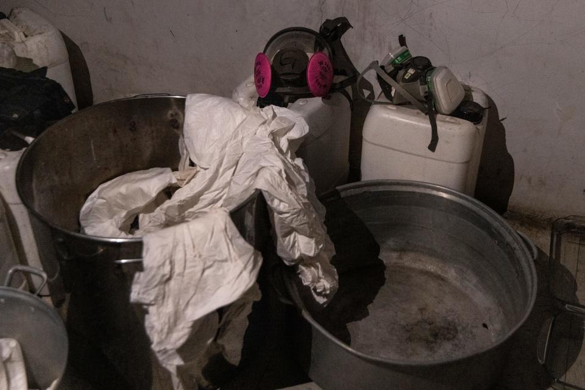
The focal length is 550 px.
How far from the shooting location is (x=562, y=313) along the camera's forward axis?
1.45m

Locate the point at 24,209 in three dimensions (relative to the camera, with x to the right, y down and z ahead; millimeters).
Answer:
(-689, 38, 1407)

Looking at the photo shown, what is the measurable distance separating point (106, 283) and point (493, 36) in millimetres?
1179

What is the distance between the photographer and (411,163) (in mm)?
1508

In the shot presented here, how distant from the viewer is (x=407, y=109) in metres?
1.48

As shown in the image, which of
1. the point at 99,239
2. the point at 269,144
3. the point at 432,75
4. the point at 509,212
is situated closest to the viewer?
the point at 99,239

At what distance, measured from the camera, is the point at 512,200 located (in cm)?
179

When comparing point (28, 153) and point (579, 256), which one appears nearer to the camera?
point (28, 153)

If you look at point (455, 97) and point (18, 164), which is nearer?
point (18, 164)

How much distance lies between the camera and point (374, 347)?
1.39 metres

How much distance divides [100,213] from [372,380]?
28.5 inches

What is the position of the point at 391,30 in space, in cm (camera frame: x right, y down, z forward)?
(29, -48, 160)

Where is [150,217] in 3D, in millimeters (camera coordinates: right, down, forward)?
(-334, 52, 1287)

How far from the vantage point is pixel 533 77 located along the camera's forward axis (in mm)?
1528

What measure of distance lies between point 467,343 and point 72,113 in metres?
1.13

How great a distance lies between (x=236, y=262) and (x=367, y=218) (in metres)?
0.67

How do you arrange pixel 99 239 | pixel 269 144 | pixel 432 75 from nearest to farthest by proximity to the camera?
pixel 99 239 < pixel 269 144 < pixel 432 75

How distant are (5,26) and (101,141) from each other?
2.47ft

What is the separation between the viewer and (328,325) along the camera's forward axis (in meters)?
1.45

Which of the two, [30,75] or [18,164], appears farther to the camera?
[30,75]

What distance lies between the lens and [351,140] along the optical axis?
1.85 meters

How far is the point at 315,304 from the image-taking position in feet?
4.74

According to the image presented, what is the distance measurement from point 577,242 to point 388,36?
33.5 inches
